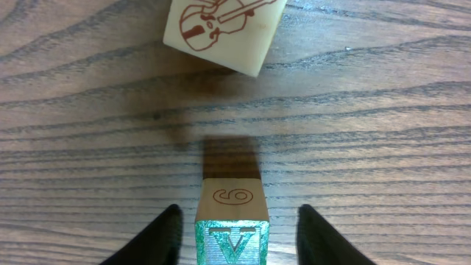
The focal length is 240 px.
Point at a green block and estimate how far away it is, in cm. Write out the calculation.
Position in the image: (231, 240)
Opposite edges: (196, 242), (267, 242)
Size in the image = 267 − 196 = 71 px
Real size ≈ 2.9 cm
Depth = focal length × real size ÷ size in the image = 240 × 2.9 ÷ 71 = 9.8 cm
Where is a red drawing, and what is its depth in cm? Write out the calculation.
Position in the image: (239, 196)
Opposite edges: (213, 197), (252, 197)
Size in the image = 252 − 213 = 39 px
Real size ≈ 1.7 cm
Depth = focal length × real size ÷ size in the image = 240 × 1.7 ÷ 39 = 10.5 cm
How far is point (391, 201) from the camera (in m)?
0.126
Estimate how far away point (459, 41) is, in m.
0.097
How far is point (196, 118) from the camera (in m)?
0.109
